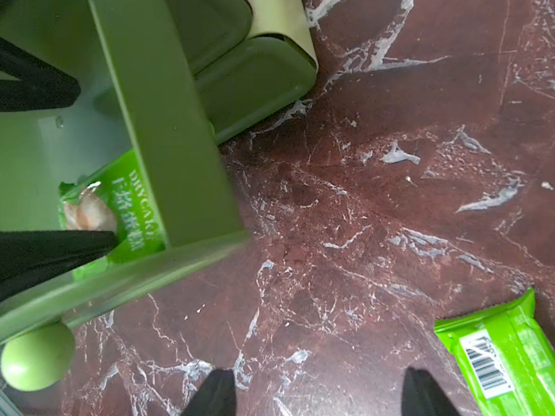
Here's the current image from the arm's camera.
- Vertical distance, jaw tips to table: 14.3 cm.
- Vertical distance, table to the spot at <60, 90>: 15.8 cm.
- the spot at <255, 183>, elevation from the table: 0.0 cm.
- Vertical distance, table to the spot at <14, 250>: 18.0 cm.
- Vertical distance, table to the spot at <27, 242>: 17.6 cm.
